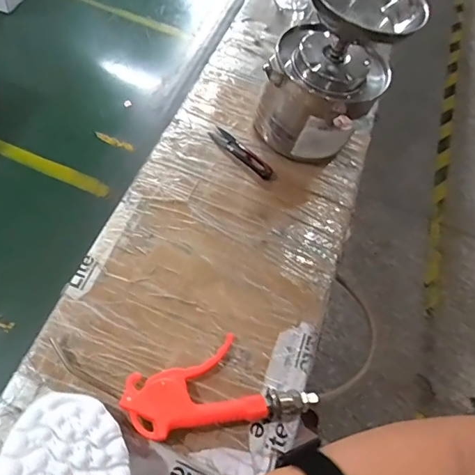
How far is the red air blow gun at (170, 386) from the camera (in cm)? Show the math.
Edges: (135, 431), (315, 392)
True size ≈ 17.6 cm
Size in the image = √((315 - 135)² + (431 - 392)²) = 184 px
Focal length ≈ 420 px
Distance from the camera = focal length × true size / size in the image = 420 × 17.6 / 184 = 40.2 cm
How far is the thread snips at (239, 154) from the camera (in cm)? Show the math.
Edges: (213, 131), (272, 177)
True size ≈ 10.0 cm
Size in the image = √((272 - 213)² + (177 - 131)²) = 75 px
Distance from the camera = focal length × true size / size in the image = 420 × 10.0 / 75 = 56.0 cm
